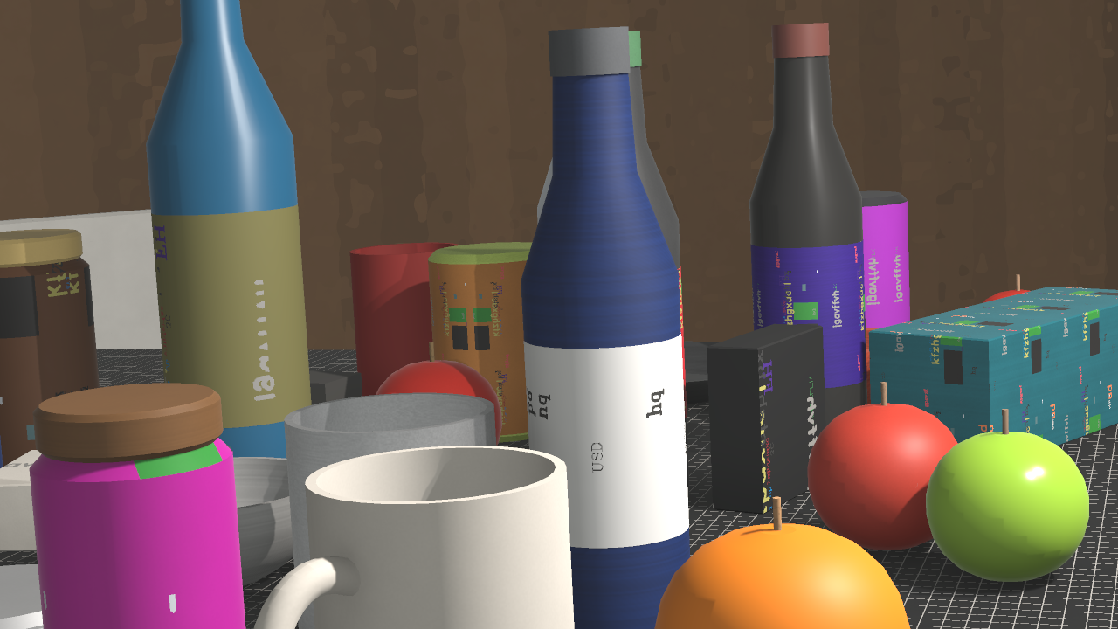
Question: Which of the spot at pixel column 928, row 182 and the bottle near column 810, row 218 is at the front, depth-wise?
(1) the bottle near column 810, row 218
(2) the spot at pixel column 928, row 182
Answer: (1)

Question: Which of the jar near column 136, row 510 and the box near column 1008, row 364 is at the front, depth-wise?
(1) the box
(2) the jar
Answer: (2)

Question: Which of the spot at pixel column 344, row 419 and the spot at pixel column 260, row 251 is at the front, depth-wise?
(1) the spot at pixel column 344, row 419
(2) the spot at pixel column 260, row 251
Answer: (1)

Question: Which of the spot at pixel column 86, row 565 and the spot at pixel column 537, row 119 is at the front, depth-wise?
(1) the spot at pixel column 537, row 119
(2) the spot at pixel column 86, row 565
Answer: (2)

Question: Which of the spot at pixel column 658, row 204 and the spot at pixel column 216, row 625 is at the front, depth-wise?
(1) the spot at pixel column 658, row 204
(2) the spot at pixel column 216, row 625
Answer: (2)

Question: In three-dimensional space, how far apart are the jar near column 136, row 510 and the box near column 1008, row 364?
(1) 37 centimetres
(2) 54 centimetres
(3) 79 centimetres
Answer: (2)

